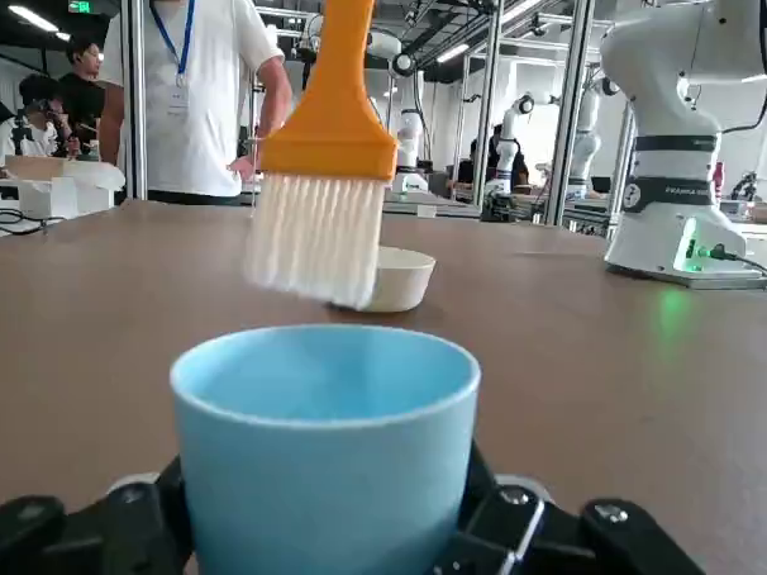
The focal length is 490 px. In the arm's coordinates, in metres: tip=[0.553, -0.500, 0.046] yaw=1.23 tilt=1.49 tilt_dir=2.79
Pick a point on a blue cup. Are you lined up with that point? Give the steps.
Blue cup: pixel (325, 461)
Where the gripper would land, going straight down: (338, 437)
Error right in the image ≈ 0.001 m
Error up in the image ≈ -0.063 m
Image right, in the arm's axes = (cos(yaw), sin(yaw)) = (cos(1.23), sin(1.23)) = (0.334, 0.942)
Image up, in the arm's axes = (-sin(yaw), cos(yaw)) = (-0.942, 0.334)
Move = error right × image right + error up × image up = 0.001 × (0.334, 0.942) + (-0.063) × (-0.942, 0.334) = (0.060, -0.020) m
Goal = tip + move = (0.553, -0.500) + (0.060, -0.020) = (0.613, -0.520) m
Length of the move = √(0.060² + (-0.020)²) = 0.063 m
Lined up (within 0.02 m)? 0.063 ≥ 0.02, so no
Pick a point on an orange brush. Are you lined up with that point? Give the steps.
Orange brush: pixel (323, 145)
Where the gripper would land, going straight down: (338, 437)
Error right in the image ≈ -0.012 m
Error up in the image ≈ 0.043 m
Image right, in the arm's axes = (cos(yaw), sin(yaw)) = (cos(1.23), sin(1.23)) = (0.334, 0.942)
Image up, in the arm's axes = (-sin(yaw), cos(yaw)) = (-0.942, 0.334)
Move = error right × image right + error up × image up = -0.012 × (0.334, 0.942) + 0.043 × (-0.942, 0.334) = (-0.045, 0.003) m
Goal = tip + move = (0.553, -0.500) + (-0.045, 0.003) = (0.508, -0.497) m
Length of the move = √((-0.045)² + 0.003²) = 0.045 m
Lined up (within 0.02 m)? 0.045 ≥ 0.02, so no
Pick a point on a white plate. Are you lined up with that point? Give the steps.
White plate: pixel (400, 281)
Where the gripper would land, going straight down: (338, 437)
Error right in the image ≈ 0.038 m
Error up in the image ≈ 0.295 m
Image right, in the arm's axes = (cos(yaw), sin(yaw)) = (cos(1.23), sin(1.23)) = (0.334, 0.942)
Image up, in the arm's axes = (-sin(yaw), cos(yaw)) = (-0.942, 0.334)
Move = error right × image right + error up × image up = 0.038 × (0.334, 0.942) + 0.295 × (-0.942, 0.334) = (-0.265, 0.134) m
Goal = tip + move = (0.553, -0.500) + (-0.265, 0.134) = (0.288, -0.366) m
Length of the move = √((-0.265)² + 0.134²) = 0.297 m
Lined up (within 0.02 m)? 0.297 ≥ 0.02, so no
